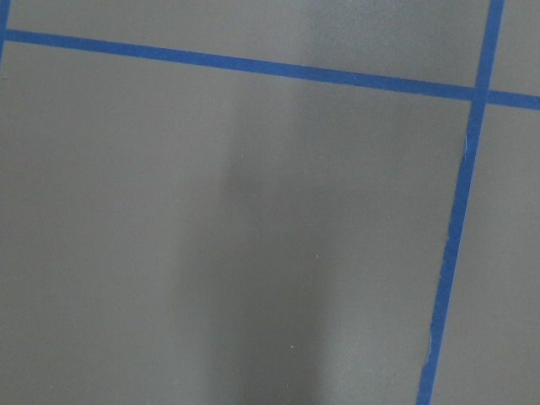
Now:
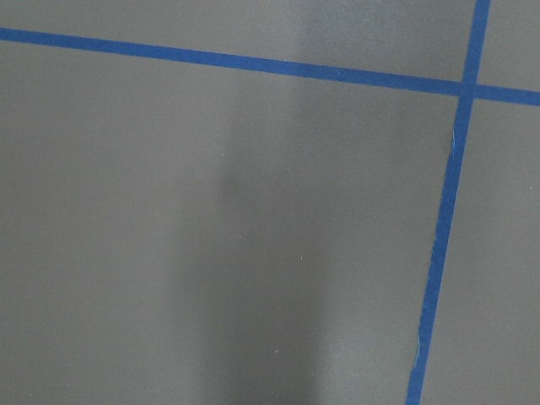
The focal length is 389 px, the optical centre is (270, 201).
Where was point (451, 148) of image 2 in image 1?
[464, 151]
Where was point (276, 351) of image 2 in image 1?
[291, 346]
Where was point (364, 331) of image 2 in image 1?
[378, 327]
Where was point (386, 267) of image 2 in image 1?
[400, 265]
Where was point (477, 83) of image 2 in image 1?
[490, 88]
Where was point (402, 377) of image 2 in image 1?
[414, 372]
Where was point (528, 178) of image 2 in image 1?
[538, 180]
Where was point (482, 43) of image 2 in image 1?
[494, 50]
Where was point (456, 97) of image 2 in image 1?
[469, 102]
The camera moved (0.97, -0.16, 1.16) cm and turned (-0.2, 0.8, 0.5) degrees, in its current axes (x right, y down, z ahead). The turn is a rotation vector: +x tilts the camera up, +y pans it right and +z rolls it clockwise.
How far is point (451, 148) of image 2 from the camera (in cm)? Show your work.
In image 1: (464, 151)
Lens distortion: small
Without the rotation = (464, 151) rotated by (0.2, -0.8, -0.5) degrees = (457, 148)
Parallax in x = 457 - 451 = 6 px, too small to triangulate
Estimated depth ≈ 29.1 cm
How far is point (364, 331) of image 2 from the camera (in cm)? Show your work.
In image 1: (378, 327)
Lens distortion: small
Without the rotation = (378, 327) rotated by (0.2, -0.8, -0.5) degrees = (373, 324)
Parallax in x = 373 - 364 = 9 px, too small to triangulate
Estimated depth ≈ 30.2 cm
